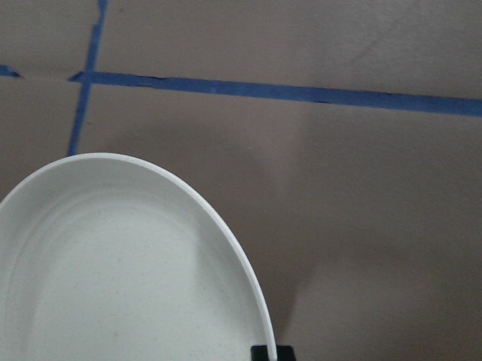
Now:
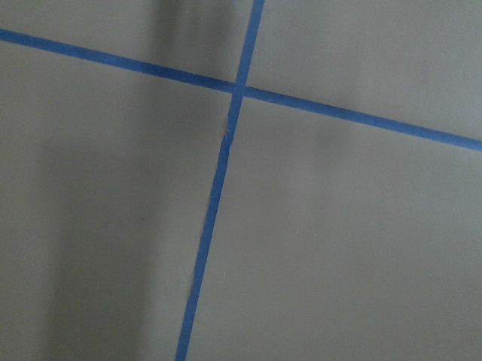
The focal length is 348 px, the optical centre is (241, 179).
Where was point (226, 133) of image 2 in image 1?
out of view
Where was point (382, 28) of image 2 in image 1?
out of view
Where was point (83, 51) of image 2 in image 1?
[457, 107]
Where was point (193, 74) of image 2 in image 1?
out of view
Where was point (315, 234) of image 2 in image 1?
out of view
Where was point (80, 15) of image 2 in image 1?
[446, 56]
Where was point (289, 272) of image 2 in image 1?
out of view
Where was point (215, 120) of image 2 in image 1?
out of view
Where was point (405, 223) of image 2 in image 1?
out of view
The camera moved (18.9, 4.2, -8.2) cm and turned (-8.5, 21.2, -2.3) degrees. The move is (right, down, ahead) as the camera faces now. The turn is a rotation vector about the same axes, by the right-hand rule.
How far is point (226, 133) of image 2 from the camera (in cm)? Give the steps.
In image 1: out of view, so can't triangulate
Depth: about 32.4 cm
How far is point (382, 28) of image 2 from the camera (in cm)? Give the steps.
In image 1: out of view, so can't triangulate
Depth: about 33.0 cm
